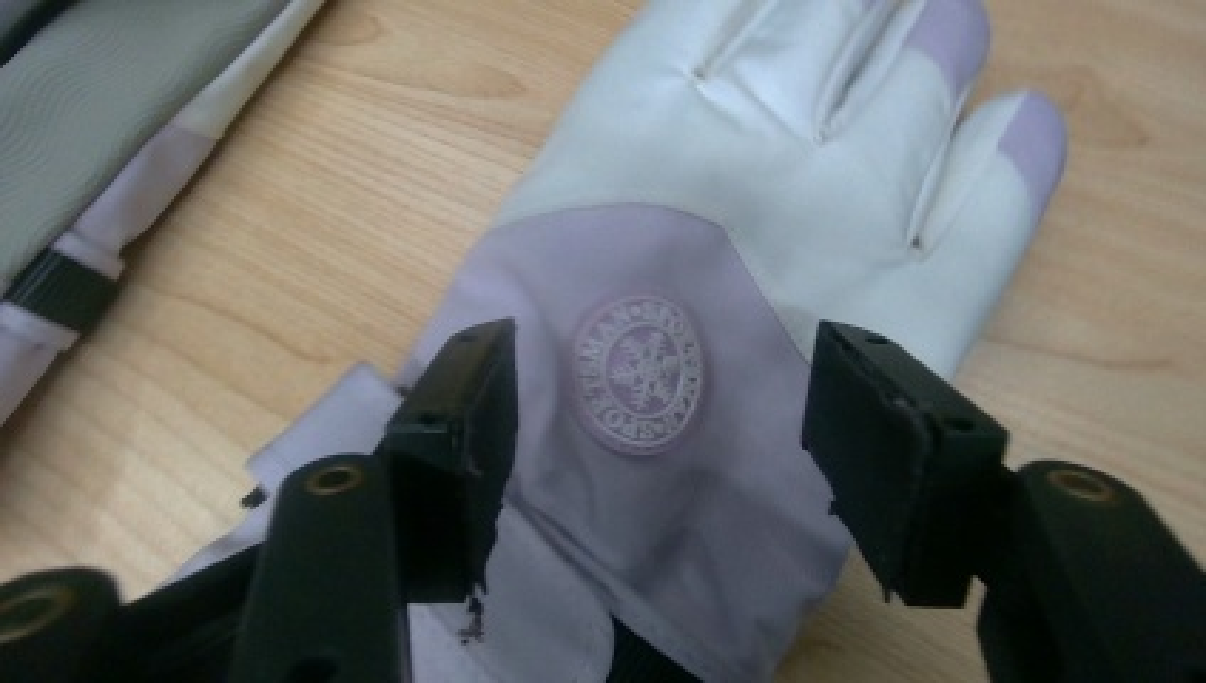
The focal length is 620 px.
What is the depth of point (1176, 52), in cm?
17.9
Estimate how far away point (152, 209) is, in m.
0.161
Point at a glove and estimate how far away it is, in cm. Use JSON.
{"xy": [763, 192], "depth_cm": 12.1}
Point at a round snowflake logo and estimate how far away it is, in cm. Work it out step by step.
Position in the image: (638, 354)
Edges: (638, 297), (638, 453)
Span in pixels = 453 − 297 = 156 px
Physical span ≈ 2.8 cm
Distance from the camera = focal length × physical span / span in pixels = 620 × 2.8 / 156 = 11.1 cm
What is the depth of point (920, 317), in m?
0.120
